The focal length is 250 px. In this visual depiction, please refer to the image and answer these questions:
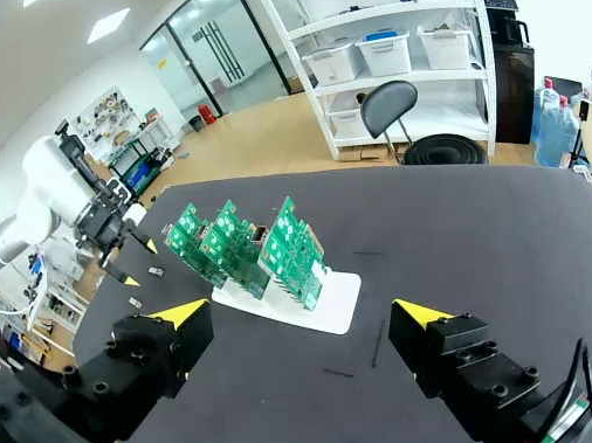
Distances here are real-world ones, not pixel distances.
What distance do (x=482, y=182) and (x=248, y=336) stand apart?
16.21 inches

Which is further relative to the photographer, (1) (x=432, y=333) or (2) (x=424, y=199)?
(2) (x=424, y=199)

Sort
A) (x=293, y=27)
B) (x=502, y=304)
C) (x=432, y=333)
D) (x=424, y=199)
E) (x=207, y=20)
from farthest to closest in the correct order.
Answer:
1. (x=207, y=20)
2. (x=293, y=27)
3. (x=424, y=199)
4. (x=502, y=304)
5. (x=432, y=333)

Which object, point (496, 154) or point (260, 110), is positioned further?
point (260, 110)

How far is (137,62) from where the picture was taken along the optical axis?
3119 millimetres

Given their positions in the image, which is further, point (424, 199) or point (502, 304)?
point (424, 199)

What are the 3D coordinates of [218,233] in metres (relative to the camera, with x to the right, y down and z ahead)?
(-0.079, 0.012, 0.244)

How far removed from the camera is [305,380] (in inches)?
9.32

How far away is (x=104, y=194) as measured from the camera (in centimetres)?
179.5

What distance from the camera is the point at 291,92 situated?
3308 millimetres

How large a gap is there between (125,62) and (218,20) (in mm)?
1928

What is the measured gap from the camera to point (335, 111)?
1.53m

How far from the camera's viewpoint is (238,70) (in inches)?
128.00

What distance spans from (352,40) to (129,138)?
3.79 meters

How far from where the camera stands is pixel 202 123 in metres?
4.08

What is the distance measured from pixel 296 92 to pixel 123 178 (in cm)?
288.8

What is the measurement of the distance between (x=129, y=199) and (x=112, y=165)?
0.78m

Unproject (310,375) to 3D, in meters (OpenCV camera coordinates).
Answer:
(0.014, 0.174, 0.238)

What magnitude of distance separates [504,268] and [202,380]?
1.385ft

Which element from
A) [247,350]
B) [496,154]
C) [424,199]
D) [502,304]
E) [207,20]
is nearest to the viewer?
[502,304]

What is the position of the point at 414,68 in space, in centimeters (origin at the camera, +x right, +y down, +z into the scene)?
(65.6, -86.6, 107.5)

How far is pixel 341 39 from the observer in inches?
52.24

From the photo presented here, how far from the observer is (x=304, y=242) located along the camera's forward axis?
9.59 inches
